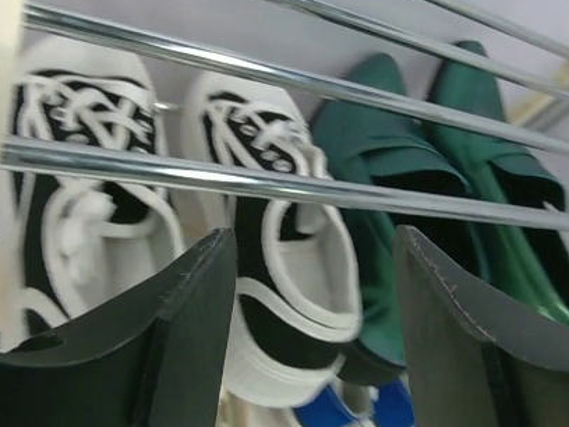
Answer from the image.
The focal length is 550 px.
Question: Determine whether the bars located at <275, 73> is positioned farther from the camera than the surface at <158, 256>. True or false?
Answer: False

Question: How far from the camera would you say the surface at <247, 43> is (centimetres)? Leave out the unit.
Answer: 44.8

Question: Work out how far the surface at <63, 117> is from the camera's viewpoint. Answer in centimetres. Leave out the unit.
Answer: 28.5

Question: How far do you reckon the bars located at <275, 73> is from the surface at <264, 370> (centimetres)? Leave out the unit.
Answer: 14.8

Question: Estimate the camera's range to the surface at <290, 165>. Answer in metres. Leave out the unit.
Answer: 0.322

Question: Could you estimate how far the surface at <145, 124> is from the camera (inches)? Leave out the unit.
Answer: 12.2

